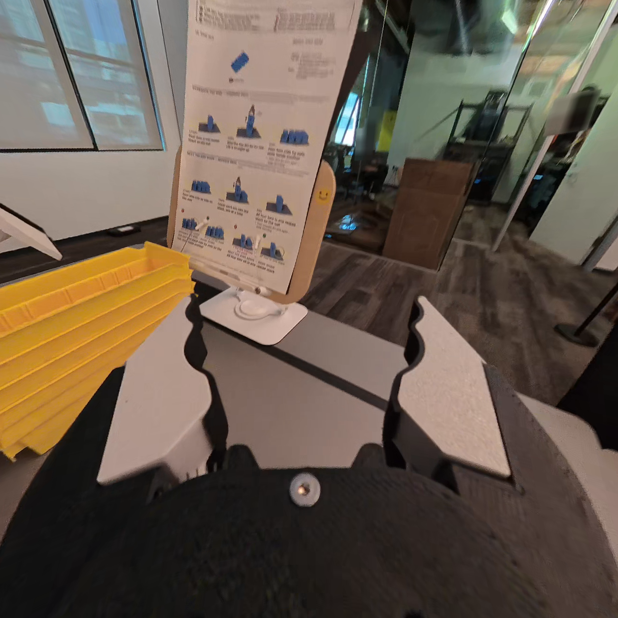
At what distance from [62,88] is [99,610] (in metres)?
3.503

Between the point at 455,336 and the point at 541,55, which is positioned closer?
the point at 455,336

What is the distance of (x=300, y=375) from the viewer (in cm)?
47.6

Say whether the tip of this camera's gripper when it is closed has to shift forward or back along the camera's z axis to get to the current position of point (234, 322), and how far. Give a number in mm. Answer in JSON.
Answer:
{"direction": "forward", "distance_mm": 428}

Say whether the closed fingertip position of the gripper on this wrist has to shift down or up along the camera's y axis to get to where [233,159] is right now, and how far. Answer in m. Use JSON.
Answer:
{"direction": "up", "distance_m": 0.242}

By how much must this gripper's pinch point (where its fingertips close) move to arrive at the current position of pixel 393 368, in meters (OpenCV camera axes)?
(0.168, 0.130, 0.359)

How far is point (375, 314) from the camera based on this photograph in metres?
1.908

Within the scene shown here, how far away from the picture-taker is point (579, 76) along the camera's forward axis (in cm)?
240.5

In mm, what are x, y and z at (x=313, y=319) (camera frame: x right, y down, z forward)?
(10, 24, 619)

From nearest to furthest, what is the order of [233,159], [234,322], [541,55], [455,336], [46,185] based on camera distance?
1. [455,336]
2. [233,159]
3. [234,322]
4. [46,185]
5. [541,55]

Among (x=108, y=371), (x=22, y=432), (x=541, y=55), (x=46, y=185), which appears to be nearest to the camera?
(x=22, y=432)

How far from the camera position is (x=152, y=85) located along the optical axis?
8.817 feet

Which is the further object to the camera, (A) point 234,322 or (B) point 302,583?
(A) point 234,322

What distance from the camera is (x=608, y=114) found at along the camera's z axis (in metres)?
2.887

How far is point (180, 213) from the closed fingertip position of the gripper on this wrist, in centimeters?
47.1

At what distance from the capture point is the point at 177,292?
1.421ft

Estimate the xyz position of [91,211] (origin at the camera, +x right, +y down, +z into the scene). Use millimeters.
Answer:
(-2145, -956, 2554)

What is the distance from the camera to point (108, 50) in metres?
2.348

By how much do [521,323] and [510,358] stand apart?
530mm

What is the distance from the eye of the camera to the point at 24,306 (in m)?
0.337

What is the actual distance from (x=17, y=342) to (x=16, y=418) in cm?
9.0

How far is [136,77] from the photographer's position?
2.587 m

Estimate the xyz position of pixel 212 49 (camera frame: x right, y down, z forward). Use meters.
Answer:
(-0.158, -0.424, 0.423)

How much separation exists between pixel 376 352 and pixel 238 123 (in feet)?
1.600

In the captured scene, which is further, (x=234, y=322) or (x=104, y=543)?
(x=234, y=322)

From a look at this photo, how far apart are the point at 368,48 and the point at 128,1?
3.559 meters

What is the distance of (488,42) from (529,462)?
7.089 m
